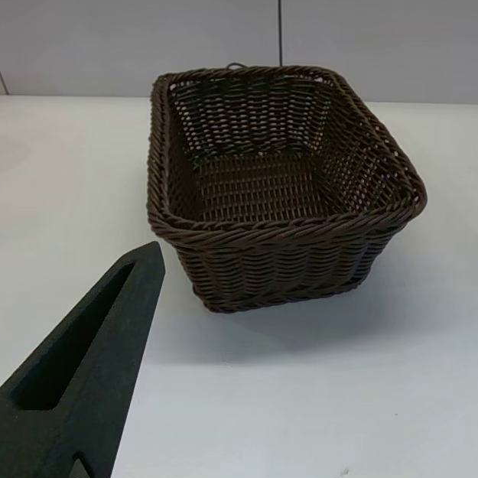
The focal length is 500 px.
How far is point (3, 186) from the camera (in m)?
0.548
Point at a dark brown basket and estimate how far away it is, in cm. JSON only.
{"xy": [287, 187], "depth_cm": 52.9}
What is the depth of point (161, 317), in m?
0.386
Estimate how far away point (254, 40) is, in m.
0.667
